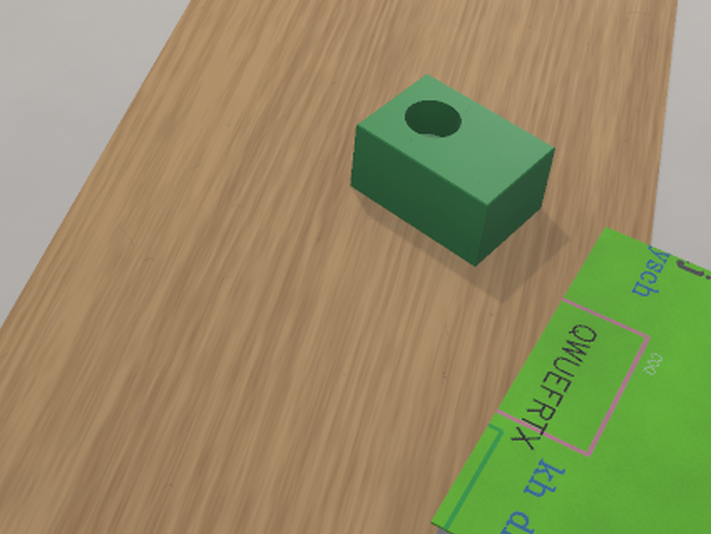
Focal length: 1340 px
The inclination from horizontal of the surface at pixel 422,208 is 90°.
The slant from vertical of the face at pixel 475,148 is 90°.
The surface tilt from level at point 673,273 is 0°.
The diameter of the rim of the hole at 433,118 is 2.2 cm.
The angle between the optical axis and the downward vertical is 43°.
